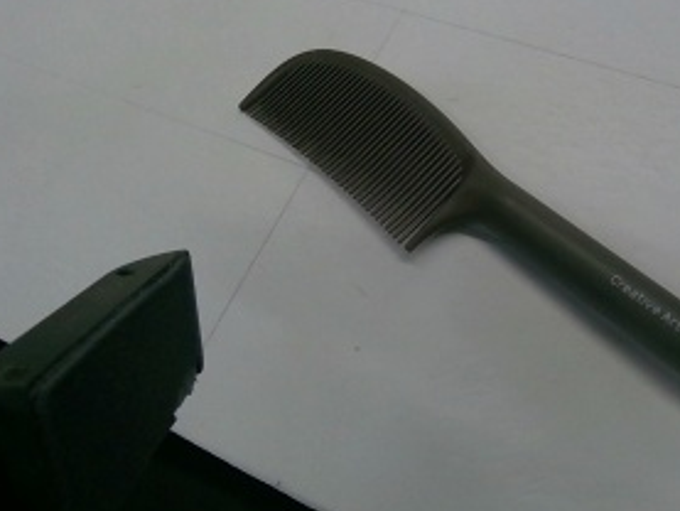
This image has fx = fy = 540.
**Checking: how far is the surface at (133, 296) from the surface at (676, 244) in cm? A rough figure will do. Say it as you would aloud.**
eighteen centimetres

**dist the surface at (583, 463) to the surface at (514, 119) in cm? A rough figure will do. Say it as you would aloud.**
thirteen centimetres

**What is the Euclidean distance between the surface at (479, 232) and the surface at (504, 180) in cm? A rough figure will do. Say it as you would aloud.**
two centimetres

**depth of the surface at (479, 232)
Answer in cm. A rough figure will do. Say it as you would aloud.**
twenty centimetres

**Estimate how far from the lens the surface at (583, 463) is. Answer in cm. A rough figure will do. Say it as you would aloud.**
sixteen centimetres

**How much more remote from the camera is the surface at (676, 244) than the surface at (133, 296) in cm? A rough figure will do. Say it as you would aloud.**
ten centimetres

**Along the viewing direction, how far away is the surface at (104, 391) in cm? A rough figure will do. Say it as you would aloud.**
seven centimetres

